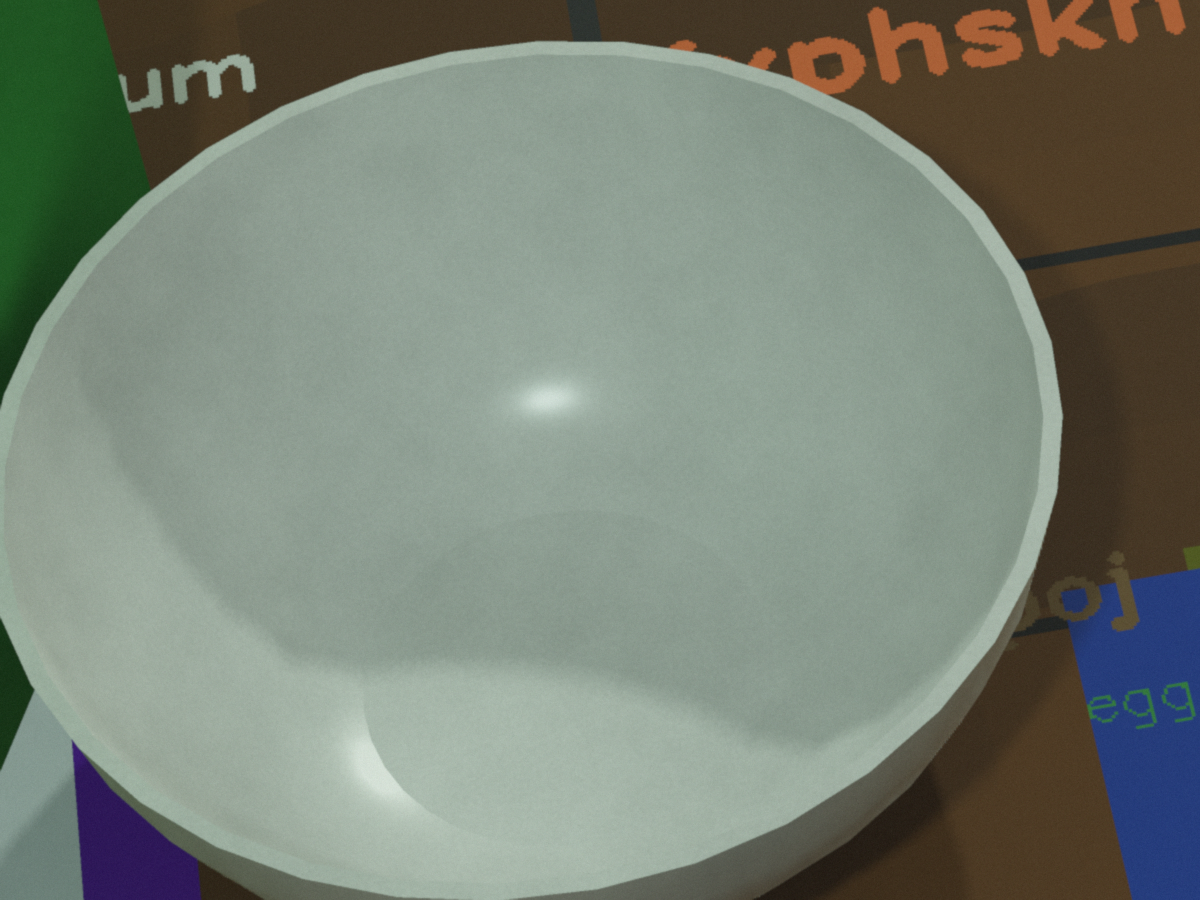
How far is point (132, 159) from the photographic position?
0.859 m

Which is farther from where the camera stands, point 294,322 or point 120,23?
point 120,23

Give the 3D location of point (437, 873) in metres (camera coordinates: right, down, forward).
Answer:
(-0.027, 0.069, 0.811)

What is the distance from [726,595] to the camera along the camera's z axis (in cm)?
84.3

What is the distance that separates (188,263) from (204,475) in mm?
36

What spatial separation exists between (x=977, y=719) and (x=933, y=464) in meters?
0.043

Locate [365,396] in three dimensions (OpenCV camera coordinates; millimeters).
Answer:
(-41, -9, 858)

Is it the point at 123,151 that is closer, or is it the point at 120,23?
the point at 123,151

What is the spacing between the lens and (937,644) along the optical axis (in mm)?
806

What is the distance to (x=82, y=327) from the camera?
81.9cm

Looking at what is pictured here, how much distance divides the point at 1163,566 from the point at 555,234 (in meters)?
0.119

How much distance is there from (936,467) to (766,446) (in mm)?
39

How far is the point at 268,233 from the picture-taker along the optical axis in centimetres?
84.4

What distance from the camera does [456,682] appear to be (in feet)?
2.749

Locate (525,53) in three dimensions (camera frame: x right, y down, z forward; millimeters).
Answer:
(-13, -67, 838)

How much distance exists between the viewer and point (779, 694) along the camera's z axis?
82.8 cm

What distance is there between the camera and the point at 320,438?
855 mm

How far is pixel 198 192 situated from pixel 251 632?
0.246 ft

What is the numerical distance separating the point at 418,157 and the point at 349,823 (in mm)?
116

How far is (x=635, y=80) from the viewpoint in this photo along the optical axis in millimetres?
838
